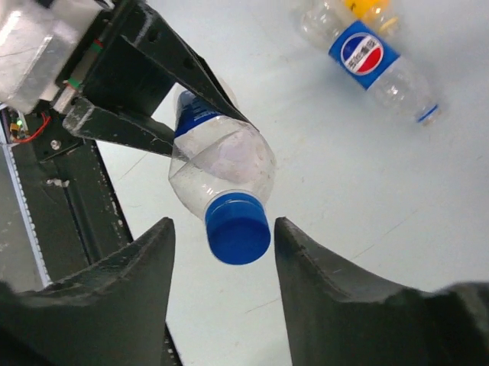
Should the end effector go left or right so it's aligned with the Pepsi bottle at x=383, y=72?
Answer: I'm going with right.
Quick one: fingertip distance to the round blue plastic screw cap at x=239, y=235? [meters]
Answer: About 0.009 meters straight-line.
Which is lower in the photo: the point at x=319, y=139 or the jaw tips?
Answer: The jaw tips are lower in the photo.
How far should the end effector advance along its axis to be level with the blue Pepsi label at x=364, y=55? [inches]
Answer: About 12.6 inches.
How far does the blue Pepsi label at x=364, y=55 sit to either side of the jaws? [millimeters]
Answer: Should be 183 millimeters to the right.
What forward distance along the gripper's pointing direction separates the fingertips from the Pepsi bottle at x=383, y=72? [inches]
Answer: Roughly 11.8 inches ahead of the tips.
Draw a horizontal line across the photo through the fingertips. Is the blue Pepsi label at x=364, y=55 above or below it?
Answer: The blue Pepsi label at x=364, y=55 appears above the fingertips in the photo.
